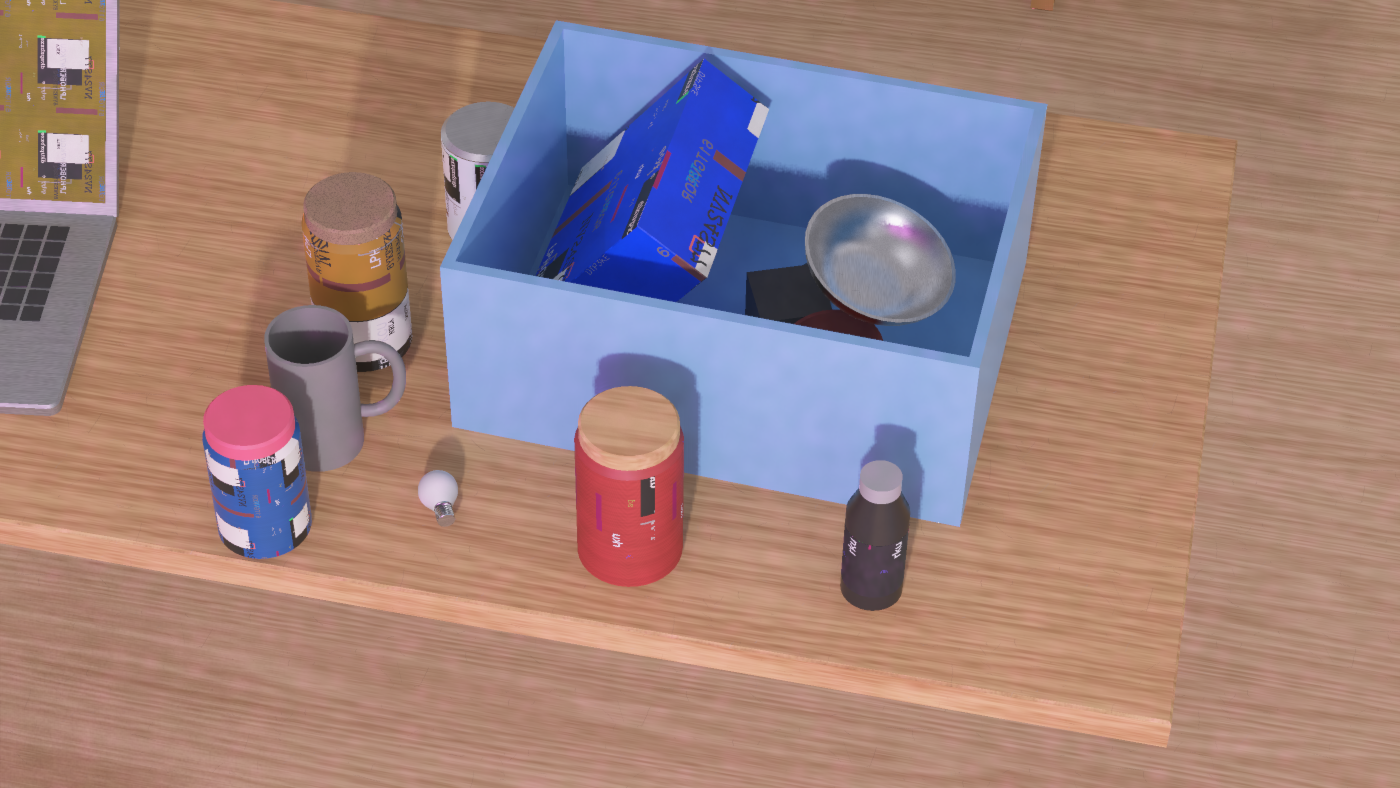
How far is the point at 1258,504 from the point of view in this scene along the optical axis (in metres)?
3.066

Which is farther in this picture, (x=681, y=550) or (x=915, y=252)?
(x=915, y=252)

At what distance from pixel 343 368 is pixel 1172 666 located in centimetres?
64.3

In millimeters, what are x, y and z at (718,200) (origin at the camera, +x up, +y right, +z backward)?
(148, 14, -2072)

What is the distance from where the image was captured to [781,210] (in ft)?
7.416

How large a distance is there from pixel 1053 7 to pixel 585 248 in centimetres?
175.3

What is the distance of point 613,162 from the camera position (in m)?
2.178

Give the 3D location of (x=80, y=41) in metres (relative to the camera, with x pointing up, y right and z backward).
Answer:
(0.289, -0.508, -2.227)

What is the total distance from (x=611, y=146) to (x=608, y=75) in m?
0.058

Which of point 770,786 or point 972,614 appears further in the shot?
point 770,786

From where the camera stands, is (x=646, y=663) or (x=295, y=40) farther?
(x=646, y=663)

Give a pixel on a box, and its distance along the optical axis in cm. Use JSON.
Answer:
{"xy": [660, 192], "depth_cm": 203.6}

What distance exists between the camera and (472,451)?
2.090 m

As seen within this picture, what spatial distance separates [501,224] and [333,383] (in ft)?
0.634

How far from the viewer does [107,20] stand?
222.3cm

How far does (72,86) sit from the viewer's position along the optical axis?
7.330 feet

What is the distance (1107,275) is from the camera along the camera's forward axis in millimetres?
2236

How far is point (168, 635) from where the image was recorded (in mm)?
2914
